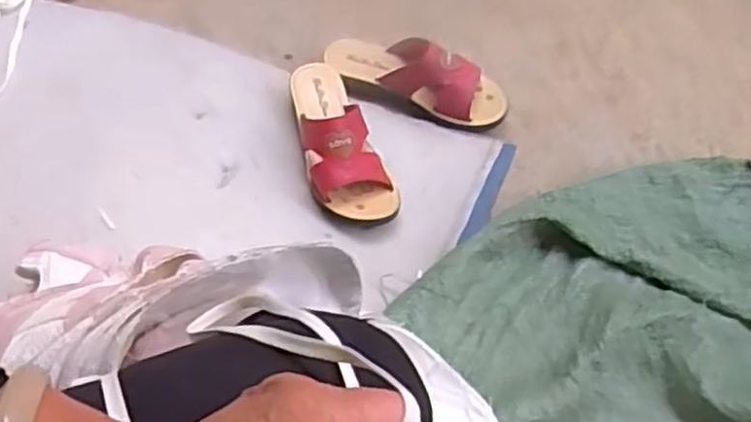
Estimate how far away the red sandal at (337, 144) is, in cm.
88.5
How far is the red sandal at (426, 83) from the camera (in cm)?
94.2
